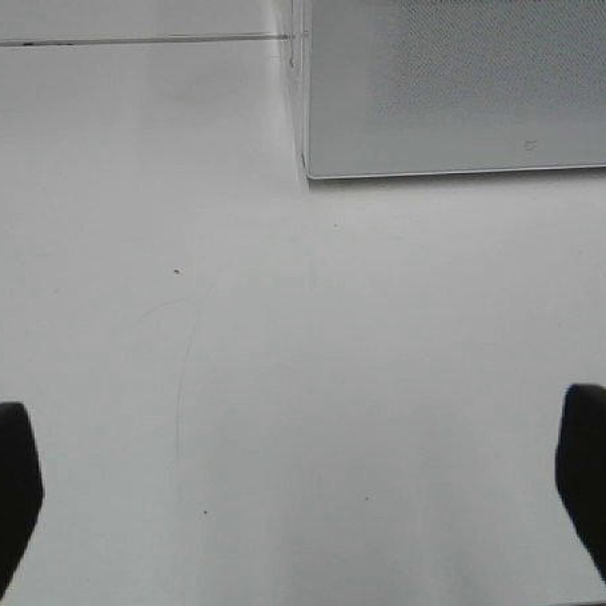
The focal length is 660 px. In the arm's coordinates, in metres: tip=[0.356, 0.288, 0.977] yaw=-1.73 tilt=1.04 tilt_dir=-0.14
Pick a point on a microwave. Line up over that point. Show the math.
Microwave: at (502, 93)
Going straight down, the gripper lands: below the image
Error right in the image ≈ 0.149 m
Error up in the image ≈ 0.365 m
Image right, in the arm's axes = (cos(yaw), sin(yaw)) = (cos(-1.73), sin(-1.73)) = (-0.159, -0.987)
Image up, in the arm's axes = (-sin(yaw), cos(yaw)) = (0.987, -0.159)
Move = error right · image right + error up · image up = 0.149 · (-0.159, -0.987) + 0.365 · (0.987, -0.159) = (0.337, -0.205) m
Target = tip + move = (0.356, 0.288) + (0.337, -0.205) = (0.693, 0.083) m
Distance to move = √(0.337² + (-0.205)²) = 0.394 m
Already lined up (within 0.02 m)? 0.394 ≥ 0.02, so no
